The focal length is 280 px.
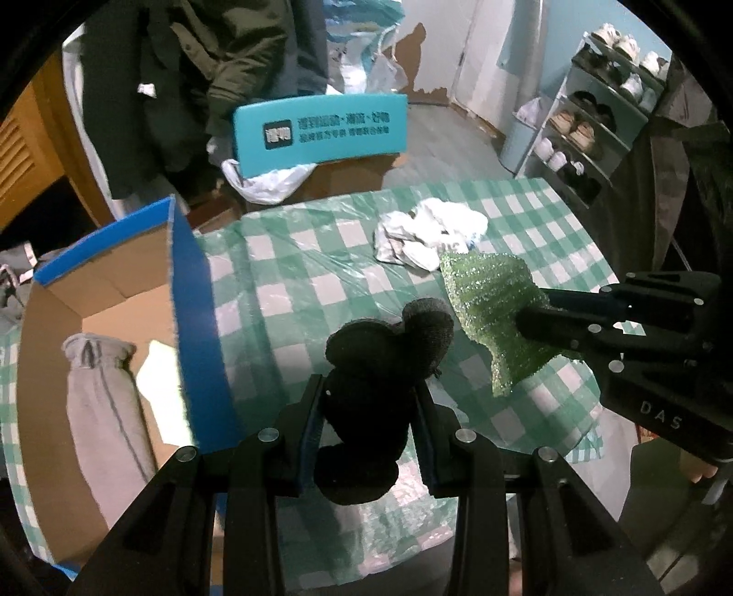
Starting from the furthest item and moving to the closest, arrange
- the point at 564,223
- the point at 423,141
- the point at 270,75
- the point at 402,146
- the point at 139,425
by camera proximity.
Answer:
the point at 423,141, the point at 402,146, the point at 564,223, the point at 270,75, the point at 139,425

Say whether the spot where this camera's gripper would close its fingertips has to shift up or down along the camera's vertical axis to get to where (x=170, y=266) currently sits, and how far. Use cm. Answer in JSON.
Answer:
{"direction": "up", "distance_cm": 6.4}

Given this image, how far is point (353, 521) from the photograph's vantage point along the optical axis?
0.598 ft

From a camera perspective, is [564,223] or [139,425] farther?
[564,223]

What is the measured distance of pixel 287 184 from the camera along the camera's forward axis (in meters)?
0.458

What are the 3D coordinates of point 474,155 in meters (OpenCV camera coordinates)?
(0.544, -0.762, 1.171)

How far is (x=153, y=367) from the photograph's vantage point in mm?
221

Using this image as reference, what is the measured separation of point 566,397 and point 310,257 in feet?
1.121

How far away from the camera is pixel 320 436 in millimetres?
94

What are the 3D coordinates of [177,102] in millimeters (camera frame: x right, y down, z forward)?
(-334, -367, 310)

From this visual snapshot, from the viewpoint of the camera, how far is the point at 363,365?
92mm

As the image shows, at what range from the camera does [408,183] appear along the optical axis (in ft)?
3.194

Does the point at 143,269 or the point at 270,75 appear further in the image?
the point at 270,75

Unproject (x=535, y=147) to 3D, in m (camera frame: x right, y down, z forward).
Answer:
(0.755, -0.714, 0.925)

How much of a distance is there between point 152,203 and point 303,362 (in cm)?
66.0

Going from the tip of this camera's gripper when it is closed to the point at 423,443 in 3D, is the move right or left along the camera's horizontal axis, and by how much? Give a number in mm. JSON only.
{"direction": "right", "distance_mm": 19}

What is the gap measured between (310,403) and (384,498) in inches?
6.64

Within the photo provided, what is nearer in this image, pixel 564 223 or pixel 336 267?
pixel 336 267

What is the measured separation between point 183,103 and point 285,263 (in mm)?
404

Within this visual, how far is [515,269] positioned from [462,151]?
52.56 inches

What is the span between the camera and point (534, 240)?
1.268 feet

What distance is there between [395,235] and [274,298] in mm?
151

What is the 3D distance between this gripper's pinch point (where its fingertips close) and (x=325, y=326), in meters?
0.146

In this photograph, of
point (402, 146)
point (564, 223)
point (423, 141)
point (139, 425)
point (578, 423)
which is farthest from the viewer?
point (423, 141)

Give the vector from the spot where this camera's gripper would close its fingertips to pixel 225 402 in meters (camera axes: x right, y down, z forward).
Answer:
(-0.113, 0.041, 0.068)

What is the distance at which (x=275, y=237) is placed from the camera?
0.303 meters

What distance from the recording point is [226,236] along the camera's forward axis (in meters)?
0.298
